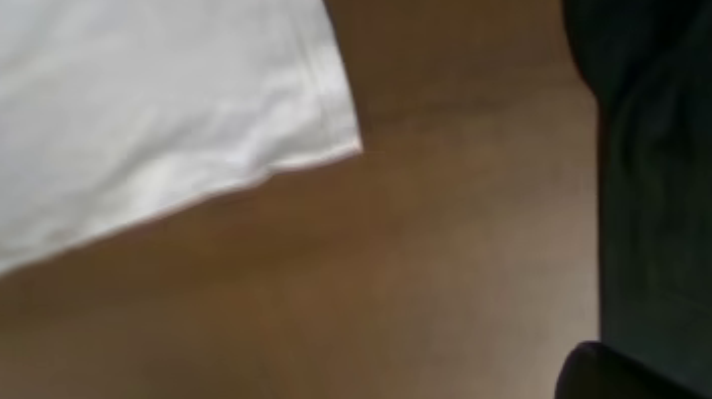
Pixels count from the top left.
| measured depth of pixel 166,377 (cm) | 43.4 |
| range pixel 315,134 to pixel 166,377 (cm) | 19.1 |
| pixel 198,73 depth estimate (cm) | 39.9 |
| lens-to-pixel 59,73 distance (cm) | 39.6 |
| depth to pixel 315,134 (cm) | 40.9 |
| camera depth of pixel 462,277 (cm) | 42.8 |
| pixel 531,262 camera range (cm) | 42.7 |
